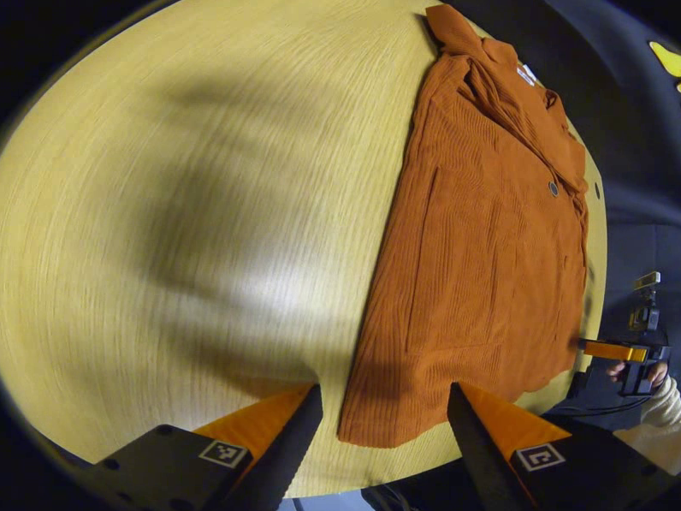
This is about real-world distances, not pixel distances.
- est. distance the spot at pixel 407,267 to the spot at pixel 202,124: 15 centimeters
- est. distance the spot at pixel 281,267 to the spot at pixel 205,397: 9 centimeters
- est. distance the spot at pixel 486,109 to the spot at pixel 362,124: 16 centimeters
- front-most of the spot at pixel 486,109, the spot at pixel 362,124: the spot at pixel 362,124
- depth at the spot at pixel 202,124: 11 centimeters
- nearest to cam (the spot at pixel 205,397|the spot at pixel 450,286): the spot at pixel 205,397
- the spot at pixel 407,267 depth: 16 centimeters
